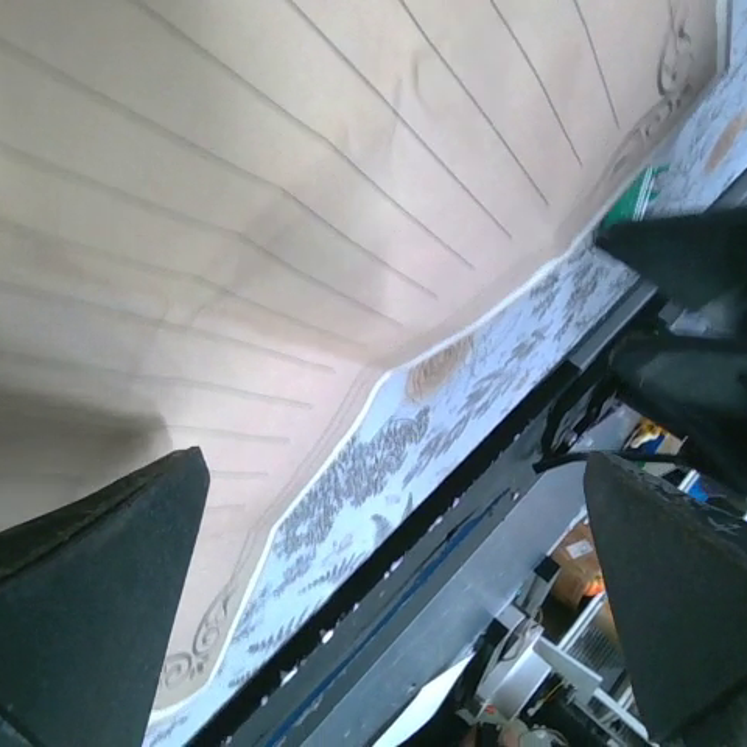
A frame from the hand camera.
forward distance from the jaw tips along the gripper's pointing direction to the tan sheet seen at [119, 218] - 1 cm.
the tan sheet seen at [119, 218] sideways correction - 4 cm to the left.
